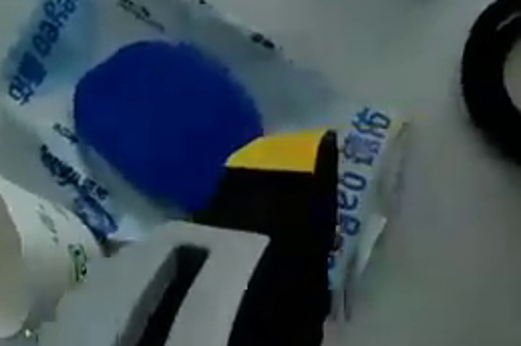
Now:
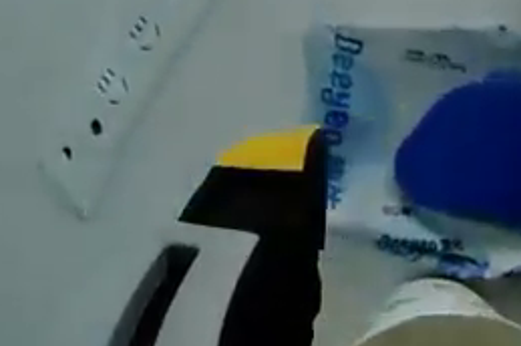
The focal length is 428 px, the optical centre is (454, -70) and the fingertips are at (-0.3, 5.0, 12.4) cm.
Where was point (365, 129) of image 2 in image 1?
[70, 52]
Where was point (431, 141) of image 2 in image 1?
[108, 81]
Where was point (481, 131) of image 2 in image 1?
[149, 88]
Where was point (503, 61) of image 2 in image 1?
[196, 33]
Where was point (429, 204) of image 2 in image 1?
[91, 140]
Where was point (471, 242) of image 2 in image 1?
[114, 197]
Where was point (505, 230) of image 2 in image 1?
[149, 202]
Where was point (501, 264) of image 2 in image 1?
[128, 231]
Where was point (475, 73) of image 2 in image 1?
[170, 36]
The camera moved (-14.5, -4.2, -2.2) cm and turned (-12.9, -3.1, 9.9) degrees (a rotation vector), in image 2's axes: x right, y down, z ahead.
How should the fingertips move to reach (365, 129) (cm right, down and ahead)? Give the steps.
In image 1: (70, 52)
Lens distortion: too large to triangulate
Depth ~ 20.3 cm
Right of the camera ~ -4.7 cm
Down from the camera ~ 10.4 cm
From the fingertips = (right, down, depth) - fingertips = (-4.7, 10.4, 20.3) - (-0.3, 5.0, 12.4) = (-4.4, 5.4, 7.9) cm
Is that point where the fingertips would close? no
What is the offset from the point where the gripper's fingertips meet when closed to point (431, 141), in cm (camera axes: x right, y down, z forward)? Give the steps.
In image 1: (108, 81)
Lens distortion: too large to triangulate
Depth ~ 20.5 cm
Right of the camera ~ -1.2 cm
Down from the camera ~ 11.1 cm
From the fingertips = (right, down, depth) - fingertips = (-1.2, 11.1, 20.5) - (-0.3, 5.0, 12.4) = (-0.9, 6.1, 8.1) cm
Is that point where the fingertips would close? no
